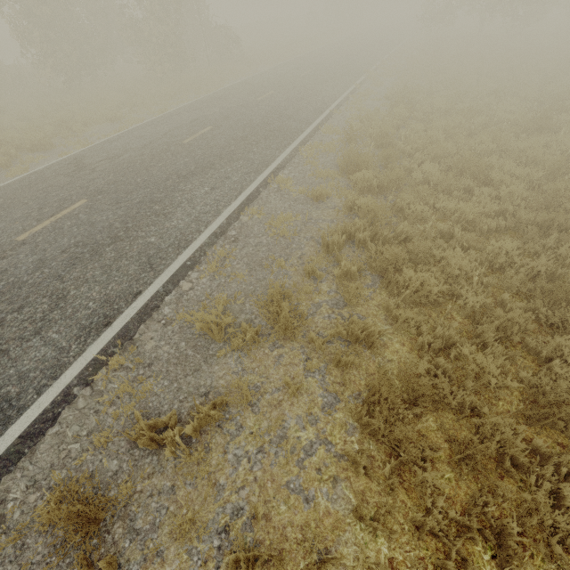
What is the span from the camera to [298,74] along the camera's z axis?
57.4 feet

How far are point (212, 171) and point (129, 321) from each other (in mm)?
5239

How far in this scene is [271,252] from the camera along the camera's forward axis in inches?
226

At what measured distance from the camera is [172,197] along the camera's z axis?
7090 mm

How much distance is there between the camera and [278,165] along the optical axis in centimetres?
841

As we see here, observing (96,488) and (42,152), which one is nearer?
(96,488)

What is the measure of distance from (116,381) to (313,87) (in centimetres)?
1641

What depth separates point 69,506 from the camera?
261cm

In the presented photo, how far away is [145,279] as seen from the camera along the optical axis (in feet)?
16.7

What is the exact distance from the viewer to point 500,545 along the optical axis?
2.67 meters

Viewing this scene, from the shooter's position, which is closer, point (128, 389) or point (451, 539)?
point (451, 539)

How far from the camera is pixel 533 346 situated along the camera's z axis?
4047 mm

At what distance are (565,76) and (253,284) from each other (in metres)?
21.2

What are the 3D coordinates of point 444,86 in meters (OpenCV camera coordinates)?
(7.88, -9.76, 14.04)

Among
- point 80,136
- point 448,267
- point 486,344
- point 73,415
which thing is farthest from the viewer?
point 80,136

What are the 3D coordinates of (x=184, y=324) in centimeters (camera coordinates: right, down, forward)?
(-158, 62, 449)

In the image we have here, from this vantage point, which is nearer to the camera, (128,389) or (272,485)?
(272,485)

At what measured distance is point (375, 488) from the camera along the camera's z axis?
3055mm

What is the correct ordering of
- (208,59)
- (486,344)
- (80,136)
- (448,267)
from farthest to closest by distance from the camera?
(208,59)
(80,136)
(448,267)
(486,344)

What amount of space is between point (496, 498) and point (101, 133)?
15.9 metres

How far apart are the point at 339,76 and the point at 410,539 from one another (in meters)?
20.4

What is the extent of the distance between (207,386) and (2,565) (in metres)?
2.32
